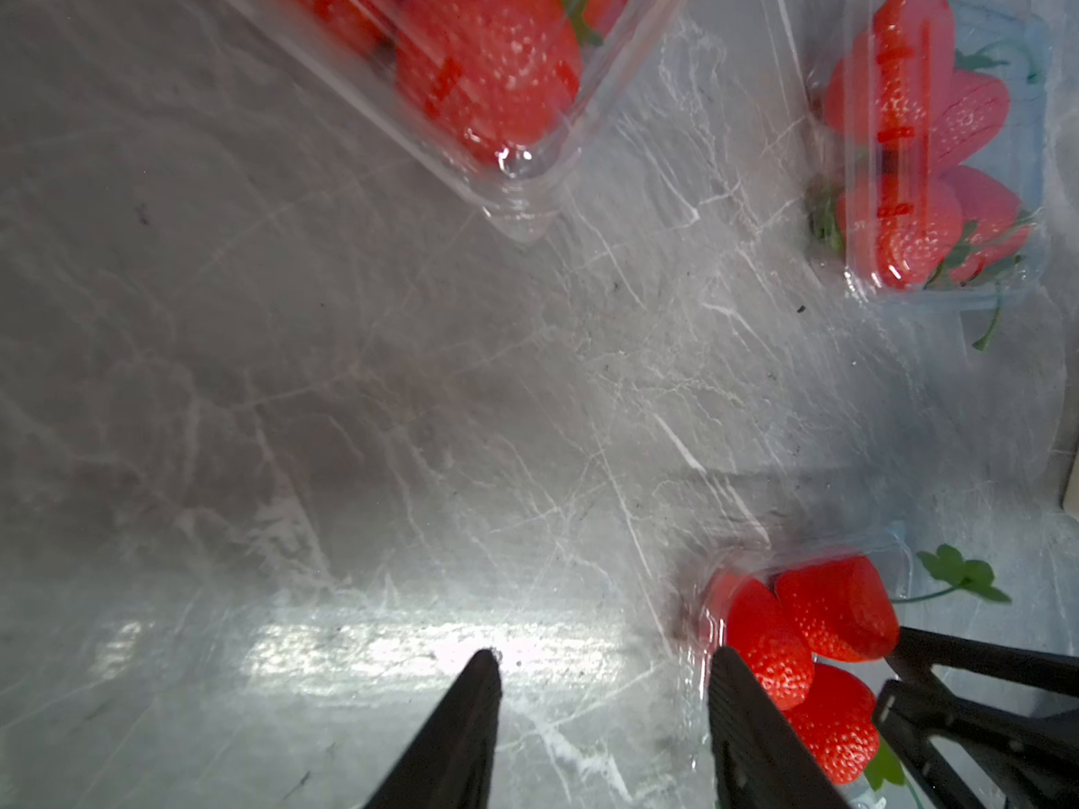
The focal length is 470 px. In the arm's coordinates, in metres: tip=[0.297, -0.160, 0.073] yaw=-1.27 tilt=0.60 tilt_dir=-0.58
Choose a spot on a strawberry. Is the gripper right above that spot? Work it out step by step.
Strawberry: at (832, 597)
Going straight down, the gripper lands at: (523, 564)
Gap right in the picture: about 0.110 m
Gap up in the picture: about -0.024 m
Picture right, in the arm's axes = (cos(yaw), sin(yaw)) = (cos(-1.27), sin(-1.27)) = (0.296, -0.955)
Picture up, in the arm's axes = (-sin(yaw), cos(yaw)) = (0.955, 0.296)
Move = gap right * picture right + gap up * picture up = 0.110 * (0.296, -0.955) + (-0.024) * (0.955, 0.296) = (0.010, -0.112) m
Target = tip + move = (0.297, -0.160) + (0.010, -0.112) = (0.307, -0.272) m
Length of the move = sqrt(0.010^2 + (-0.112)^2) = 0.112 m
Lined up (within 0.02 m)? 0.112 >= 0.02, so no
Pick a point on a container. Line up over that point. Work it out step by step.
Container: at (490, 82)
Going straight down, the gripper lands at: (523, 564)
Gap right in the picture: about -0.016 m
Gap up in the picture: about 0.113 m
Picture right, in the arm's axes = (cos(yaw), sin(yaw)) = (cos(-1.27), sin(-1.27)) = (0.296, -0.955)
Picture up, in the arm's axes = (-sin(yaw), cos(yaw)) = (0.955, 0.296)
Move = gap right * picture right + gap up * picture up = -0.016 * (0.296, -0.955) + 0.113 * (0.955, 0.296) = (0.103, 0.049) m
Target = tip + move = (0.297, -0.160) + (0.103, 0.049) = (0.400, -0.111) m
Length of the move = sqrt(0.103^2 + 0.049^2) = 0.114 m
Lined up before the move (within 0.02 m)? 0.114 >= 0.02, so no
